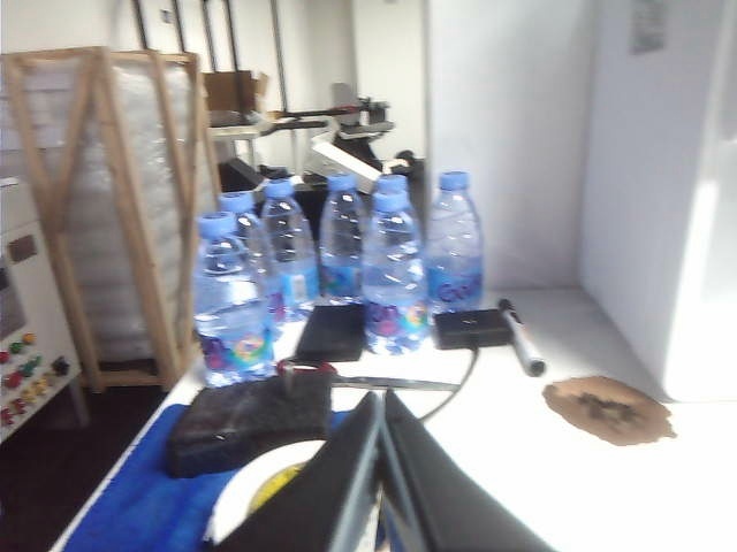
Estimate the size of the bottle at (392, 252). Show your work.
Physical size ~ 16.6 cm
Edge pixels: (390, 192), (397, 353)
Size in pixels = sqrt((397 - 390)**2 + (353 - 192)**2) = 161 px
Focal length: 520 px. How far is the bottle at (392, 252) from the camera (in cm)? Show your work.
Distance from the camera = focal length * physical size / size in pixels = 520 * 16.6 / 161 = 53.6 cm
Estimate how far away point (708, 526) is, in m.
0.318
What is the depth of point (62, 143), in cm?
162.8
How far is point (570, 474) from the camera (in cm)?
36.7
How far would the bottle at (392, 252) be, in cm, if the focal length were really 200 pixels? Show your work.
Distance from the camera = focal length * physical size / size in pixels = 200 * 16.6 / 161 = 20.6 cm
